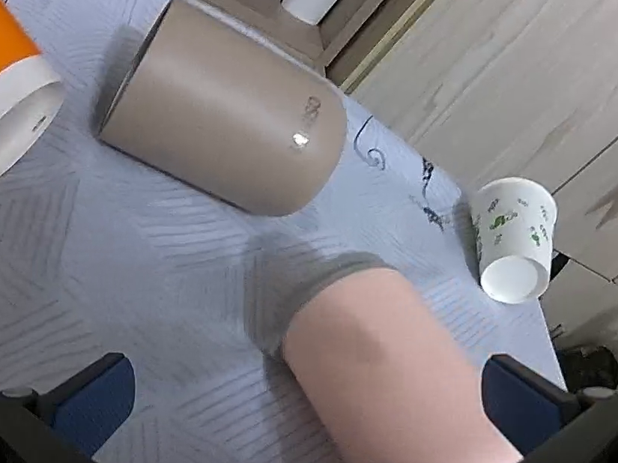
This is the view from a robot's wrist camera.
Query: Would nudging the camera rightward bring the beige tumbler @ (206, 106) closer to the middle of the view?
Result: no
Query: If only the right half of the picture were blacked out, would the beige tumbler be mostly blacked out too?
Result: no
